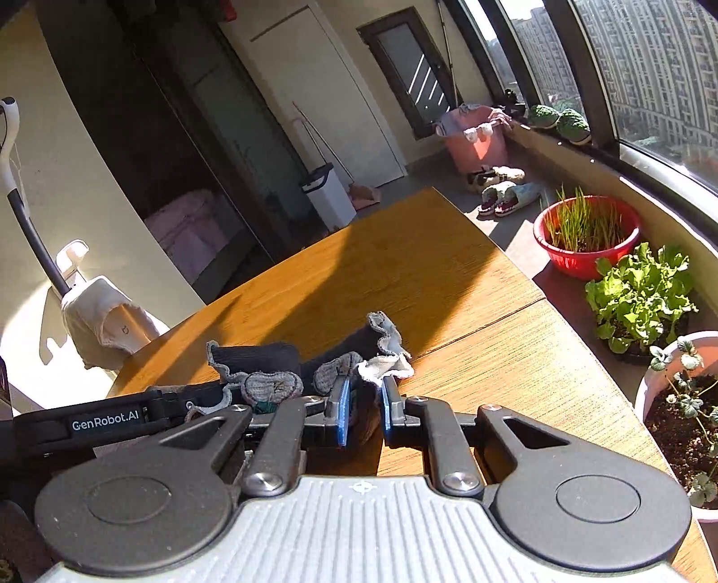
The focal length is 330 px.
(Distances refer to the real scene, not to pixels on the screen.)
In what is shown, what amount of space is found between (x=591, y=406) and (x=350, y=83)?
2.503 meters

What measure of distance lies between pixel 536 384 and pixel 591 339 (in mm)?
690

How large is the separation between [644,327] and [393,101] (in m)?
2.244

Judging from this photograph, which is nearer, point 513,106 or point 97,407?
point 97,407

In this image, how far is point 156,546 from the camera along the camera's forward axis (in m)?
0.034

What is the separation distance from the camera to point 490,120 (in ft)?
5.327

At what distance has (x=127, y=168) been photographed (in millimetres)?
1452

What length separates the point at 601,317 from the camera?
1.960 feet

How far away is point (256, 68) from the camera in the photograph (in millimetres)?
1957

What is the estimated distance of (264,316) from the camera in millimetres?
341

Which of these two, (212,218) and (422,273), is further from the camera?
(212,218)

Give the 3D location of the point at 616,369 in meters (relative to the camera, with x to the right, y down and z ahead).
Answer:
(0.548, 0.139, 0.563)

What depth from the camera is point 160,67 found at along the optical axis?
3.924ft

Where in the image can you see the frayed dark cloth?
(382,354)

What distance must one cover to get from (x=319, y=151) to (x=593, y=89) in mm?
1941

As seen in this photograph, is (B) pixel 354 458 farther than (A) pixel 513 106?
No

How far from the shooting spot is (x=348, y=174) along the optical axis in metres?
2.381

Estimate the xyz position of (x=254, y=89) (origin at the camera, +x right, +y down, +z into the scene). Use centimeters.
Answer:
(-82.3, -163.7, 205.0)
